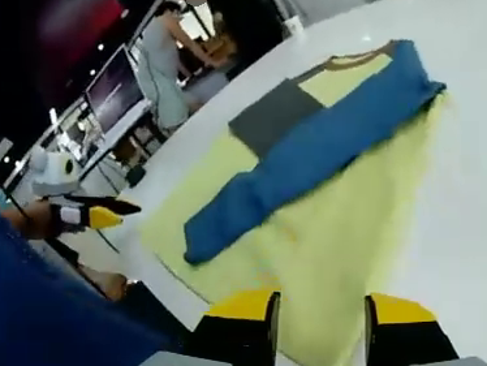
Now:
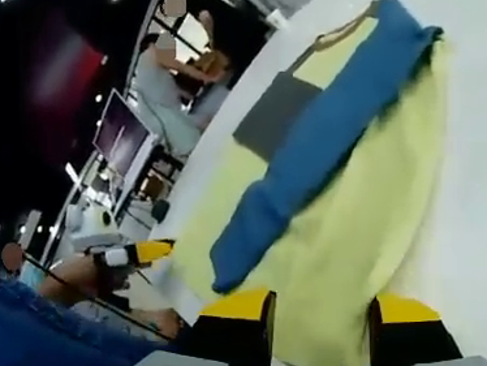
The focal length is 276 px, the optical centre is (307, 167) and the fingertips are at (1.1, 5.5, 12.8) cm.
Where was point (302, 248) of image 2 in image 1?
[280, 240]
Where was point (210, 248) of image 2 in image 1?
[185, 221]
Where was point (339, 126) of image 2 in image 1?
[333, 146]
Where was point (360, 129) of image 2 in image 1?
[352, 153]
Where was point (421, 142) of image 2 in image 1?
[405, 179]
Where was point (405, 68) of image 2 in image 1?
[405, 111]
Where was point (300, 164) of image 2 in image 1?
[289, 169]
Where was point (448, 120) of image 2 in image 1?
[430, 165]
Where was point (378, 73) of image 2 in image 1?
[379, 108]
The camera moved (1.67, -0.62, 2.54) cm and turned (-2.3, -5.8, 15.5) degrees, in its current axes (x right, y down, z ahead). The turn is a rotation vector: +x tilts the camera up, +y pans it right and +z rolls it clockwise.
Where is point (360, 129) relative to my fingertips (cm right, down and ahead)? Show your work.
Same point in image 1: (352, 153)
Lens distortion: small
Without the rotation = (352, 153) rotated by (2.3, 5.8, -15.5) degrees = (374, 126)
Shift in x = 374 - 360 = 14 px
Pixels from centre = 374 - 307 = 67 px
Depth = (focal length · move right - pixels from centre · move ahead) / shift = (276 · 1.67 - 67 · 2.54) / 14 = (460.92 - 170.18) / 14 = 290.74 / 14 = 20.8 cm
Right of the camera = (x - centre x) · depth / focal length = (360 - 307) · 20.8 / 276 = 4.0 cm
Down from the camera = (y - centre y) · depth / focal length = (129 - 167) · 20.8 / 276 = -2.9 cm
From the fingertips = (right, down, depth) - fingertips = (4.0, -2.9, 20.8) - (1.1, 5.5, 12.8) = (2.9, -8.4, 8.0) cm
Between the fingers? no
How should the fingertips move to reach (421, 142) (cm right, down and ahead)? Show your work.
Same point in image 1: (405, 179)
Lens distortion: too large to triangulate
Depth by eye ≈ 15.9 cm
Right of the camera ≈ 7.0 cm
Down from the camera ≈ -1.5 cm
From the fingertips = (right, down, depth) - fingertips = (7.0, -1.5, 15.9) - (1.1, 5.5, 12.8) = (5.9, -7.0, 3.1) cm
Between the fingers? no
